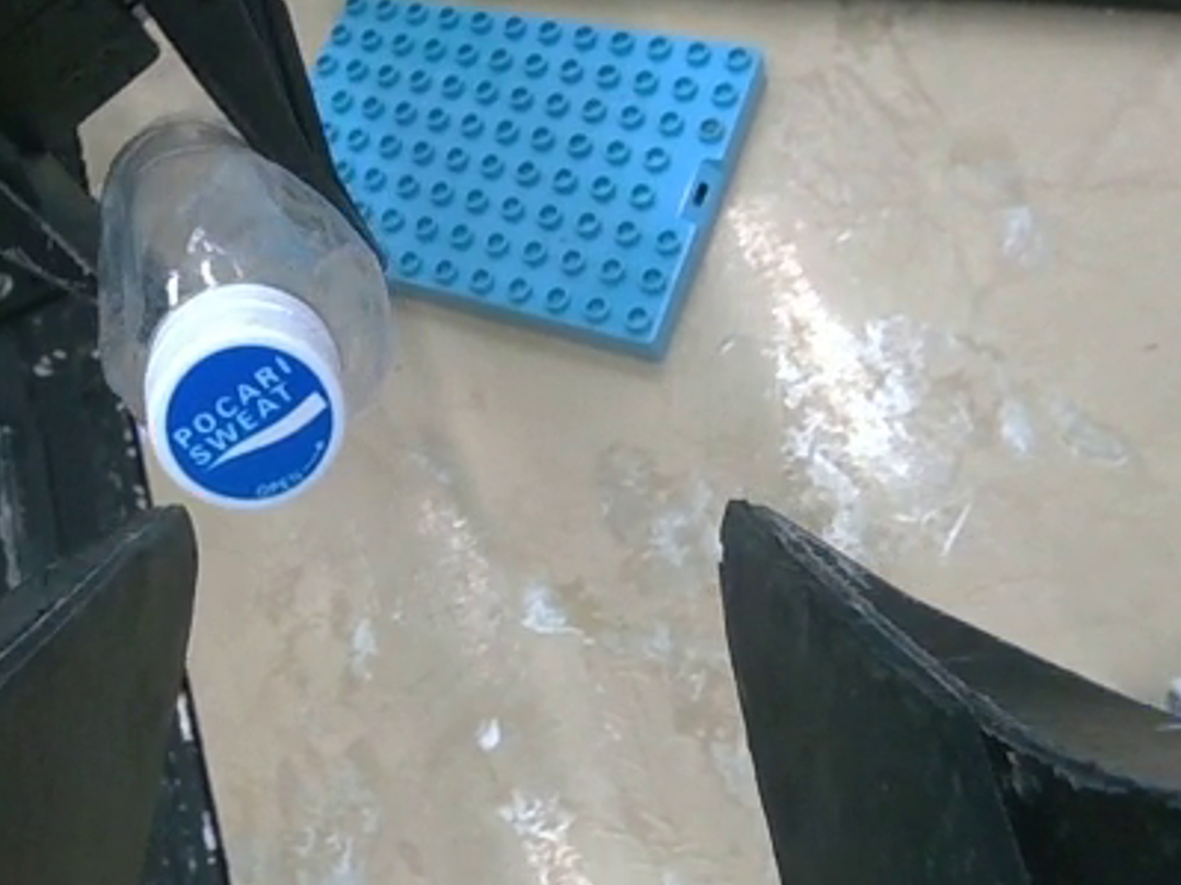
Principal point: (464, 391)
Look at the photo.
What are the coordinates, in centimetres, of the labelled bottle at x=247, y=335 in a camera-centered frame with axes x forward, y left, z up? (16.6, 3.1, 0.8)
